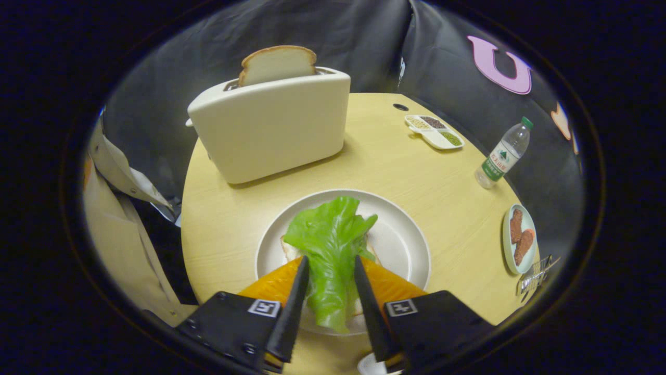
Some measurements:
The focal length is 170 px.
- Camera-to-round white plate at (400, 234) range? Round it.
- 8 inches
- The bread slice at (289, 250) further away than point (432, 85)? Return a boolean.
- false
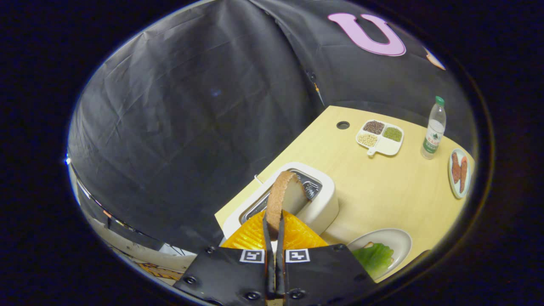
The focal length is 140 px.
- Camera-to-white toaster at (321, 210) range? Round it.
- 7 inches
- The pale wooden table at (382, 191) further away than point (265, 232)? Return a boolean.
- true
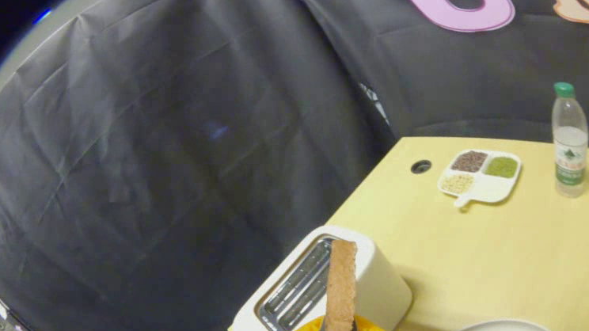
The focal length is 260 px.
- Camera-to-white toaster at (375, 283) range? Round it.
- 10 inches
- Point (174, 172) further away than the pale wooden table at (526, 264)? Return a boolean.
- true
